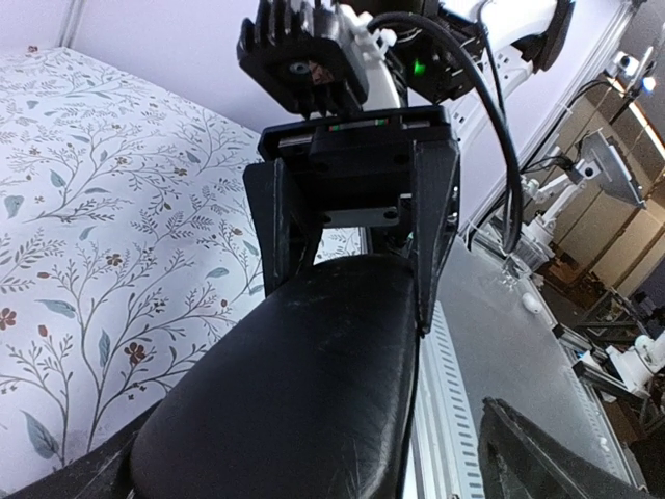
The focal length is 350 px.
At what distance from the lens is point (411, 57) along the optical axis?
225mm

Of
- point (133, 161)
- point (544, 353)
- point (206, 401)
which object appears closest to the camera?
point (206, 401)

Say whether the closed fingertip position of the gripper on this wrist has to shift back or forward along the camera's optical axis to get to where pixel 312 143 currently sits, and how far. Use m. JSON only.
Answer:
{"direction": "forward", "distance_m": 0.075}

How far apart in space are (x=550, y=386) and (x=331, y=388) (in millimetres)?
553

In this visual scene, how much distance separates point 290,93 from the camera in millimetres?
120

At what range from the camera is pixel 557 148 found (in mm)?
644

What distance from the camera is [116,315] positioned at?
0.22 m

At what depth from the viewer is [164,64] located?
23.39 inches

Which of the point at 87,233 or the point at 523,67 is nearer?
the point at 87,233

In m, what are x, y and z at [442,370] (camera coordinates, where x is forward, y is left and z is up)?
(0.357, -0.123, -0.137)

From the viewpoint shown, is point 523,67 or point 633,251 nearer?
point 523,67

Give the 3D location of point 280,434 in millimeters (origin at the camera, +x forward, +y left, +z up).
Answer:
(68, 11, -41)

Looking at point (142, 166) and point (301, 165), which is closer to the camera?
point (301, 165)

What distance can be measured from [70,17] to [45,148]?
0.51m

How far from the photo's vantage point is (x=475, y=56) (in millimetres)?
240

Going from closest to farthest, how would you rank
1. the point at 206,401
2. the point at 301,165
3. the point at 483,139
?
the point at 206,401 < the point at 301,165 < the point at 483,139

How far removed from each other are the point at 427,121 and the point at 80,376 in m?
0.24

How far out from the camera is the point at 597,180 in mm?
783

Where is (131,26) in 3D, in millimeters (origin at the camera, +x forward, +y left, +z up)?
(553, 405, 446)

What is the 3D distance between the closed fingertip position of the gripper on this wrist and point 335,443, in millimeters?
30

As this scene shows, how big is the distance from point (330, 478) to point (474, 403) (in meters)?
0.35

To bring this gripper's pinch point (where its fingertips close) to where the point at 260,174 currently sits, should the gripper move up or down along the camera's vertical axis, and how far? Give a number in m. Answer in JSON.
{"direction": "up", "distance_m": 0.086}

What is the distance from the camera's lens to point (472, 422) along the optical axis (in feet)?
1.02

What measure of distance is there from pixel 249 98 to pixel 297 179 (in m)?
0.52

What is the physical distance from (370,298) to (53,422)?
0.618 ft

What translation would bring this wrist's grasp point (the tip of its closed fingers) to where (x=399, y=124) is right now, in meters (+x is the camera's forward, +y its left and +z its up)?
(0.065, -0.033, 0.108)

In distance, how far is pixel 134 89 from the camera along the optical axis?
0.52 m
